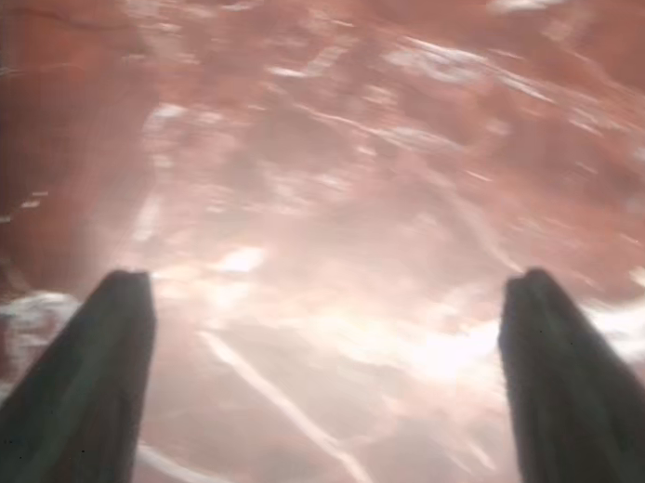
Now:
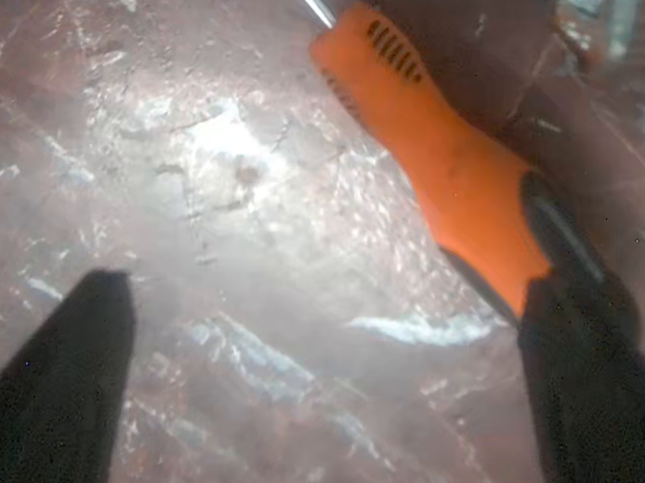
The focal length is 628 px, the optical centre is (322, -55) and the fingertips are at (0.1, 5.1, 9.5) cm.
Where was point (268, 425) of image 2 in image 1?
[462, 106]
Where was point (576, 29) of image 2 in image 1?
out of view
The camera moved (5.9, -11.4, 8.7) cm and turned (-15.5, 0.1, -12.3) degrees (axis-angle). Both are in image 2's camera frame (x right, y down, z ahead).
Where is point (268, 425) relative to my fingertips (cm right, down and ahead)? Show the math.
In image 1: (462, 106)
Lens distortion: small
Without the rotation = (462, 106) rotated by (15.5, -0.1, 12.3) degrees = (437, -41)
Disparity in y = -41 − 425 = -466 px
Pixels from centre = -41 − (-55) = 14 px
Depth = (focal length × move down − pixels from centre × move ahead) / disparity = (628 × (-11.4) − 14 × 8.7) / (-466) = (-7159.2 − 121.8) / (-466) = -7281 / (-466) = 15.6 cm
Right of the camera ≈ -1.3 cm
Down from the camera ≈ 11.2 cm
From the fingertips = (right, down, depth) − fingertips = (-1.3, 11.2, 15.6) − (0.1, 5.1, 9.5) = (-1.4, 6.1, 6.1) cm
Would the fingertips close on that exact spot? no
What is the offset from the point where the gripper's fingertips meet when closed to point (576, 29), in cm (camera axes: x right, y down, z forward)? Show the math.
In image 1: out of view, so can't triangulate
Estimated depth ≈ 10.1 cm
Right of the camera = (x − centre x) × depth / focal length = (576 − 322) × 10.1 / 628 = 4.1 cm
Down from the camera = (y − centre y) × depth / focal length = (29 − (-55)) × 10.1 / 628 = 1.4 cm
From the fingertips = (right, down, depth) − fingertips = (4.1, 1.4, 10.1) − (0.1, 5.1, 9.5) = (4.0, -3.7, 0.6) cm
Would the fingertips close on that exact spot? no
